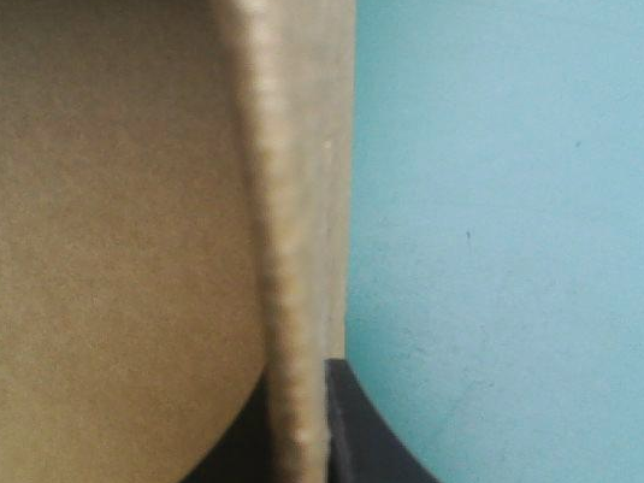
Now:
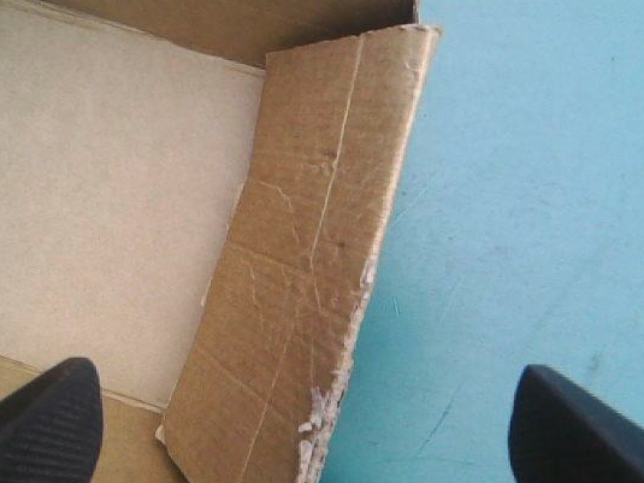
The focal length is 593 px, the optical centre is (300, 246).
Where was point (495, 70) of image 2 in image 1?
[379, 245]
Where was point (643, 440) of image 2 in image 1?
on the gripper
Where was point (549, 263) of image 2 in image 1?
[428, 402]
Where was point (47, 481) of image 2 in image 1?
on the gripper
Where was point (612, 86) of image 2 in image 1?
[472, 255]
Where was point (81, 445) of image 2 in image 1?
on the gripper
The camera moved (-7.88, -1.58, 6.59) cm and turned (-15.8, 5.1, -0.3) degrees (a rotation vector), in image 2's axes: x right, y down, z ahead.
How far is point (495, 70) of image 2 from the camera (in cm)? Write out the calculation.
Match in image 1: (379, 245)
Lens distortion: small
Without the rotation = (379, 245) rotated by (15.8, -5.1, 0.3) degrees = (328, 78)
Shift in x = 328 - 495 = -167 px
Pixels from centre = 328 - 300 = 28 px
Depth = (focal length · move right - pixels from centre · move ahead) / shift = (593 · (-7.88) - 28 · 6.59) / (-167) = (-4672.84 - 184.52) / (-167) = -4857.36 / (-167) = 29.1 cm
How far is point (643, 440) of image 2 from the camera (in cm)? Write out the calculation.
Match in image 1: it moves with the camera, so can't triangulate
Estimated depth ≈ 9.1 cm
